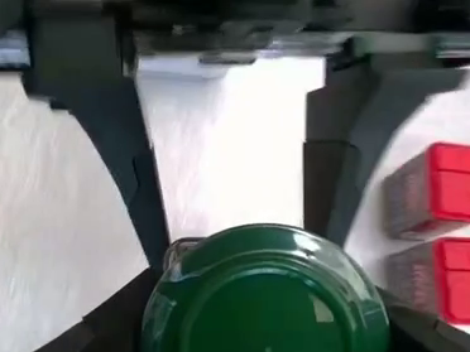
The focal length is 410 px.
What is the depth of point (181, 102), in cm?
43.4
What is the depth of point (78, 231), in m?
0.387
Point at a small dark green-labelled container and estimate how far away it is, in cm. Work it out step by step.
Position in the image: (265, 340)
Opposite edges: (142, 333), (387, 333)
Apparent size = 387 - 142 = 245 px
Physical size ≈ 4.5 cm
Depth = focal length * physical size / apparent size = 410 * 4.5 / 245 = 7.5 cm
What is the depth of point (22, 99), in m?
0.425
